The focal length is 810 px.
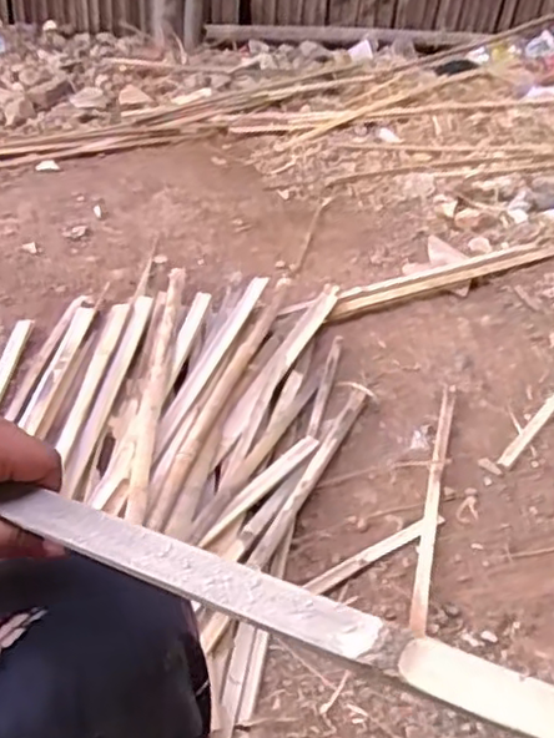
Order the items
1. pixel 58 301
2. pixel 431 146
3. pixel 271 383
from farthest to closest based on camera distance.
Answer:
pixel 431 146
pixel 58 301
pixel 271 383

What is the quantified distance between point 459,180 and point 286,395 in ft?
2.764

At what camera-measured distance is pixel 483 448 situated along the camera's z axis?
49.93 inches

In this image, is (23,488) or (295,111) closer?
(23,488)

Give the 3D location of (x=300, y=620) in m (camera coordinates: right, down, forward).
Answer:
(0.010, 0.111, 0.352)

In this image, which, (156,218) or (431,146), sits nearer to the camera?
(156,218)

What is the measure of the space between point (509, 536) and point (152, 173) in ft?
3.772

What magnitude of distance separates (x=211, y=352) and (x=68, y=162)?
0.823 metres

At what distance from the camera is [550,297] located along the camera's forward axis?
1.608 meters

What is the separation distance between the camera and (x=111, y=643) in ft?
1.413

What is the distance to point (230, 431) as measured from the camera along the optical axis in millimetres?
1150

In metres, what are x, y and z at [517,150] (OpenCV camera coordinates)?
(0.549, -0.500, 2.039)

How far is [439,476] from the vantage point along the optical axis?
1192mm

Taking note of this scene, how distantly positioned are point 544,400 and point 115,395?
0.700 m

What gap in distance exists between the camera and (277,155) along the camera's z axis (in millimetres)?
1969

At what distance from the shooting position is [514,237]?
5.668 ft

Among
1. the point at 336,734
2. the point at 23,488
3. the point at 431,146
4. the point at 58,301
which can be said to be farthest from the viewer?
the point at 431,146

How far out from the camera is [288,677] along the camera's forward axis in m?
0.920

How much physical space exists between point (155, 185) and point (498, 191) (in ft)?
2.414

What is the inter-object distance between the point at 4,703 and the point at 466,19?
253.7cm

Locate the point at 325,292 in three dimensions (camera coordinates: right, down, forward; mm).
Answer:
(83, -135, 1527)

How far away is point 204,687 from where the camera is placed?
47.0 cm

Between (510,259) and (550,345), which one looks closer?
(550,345)
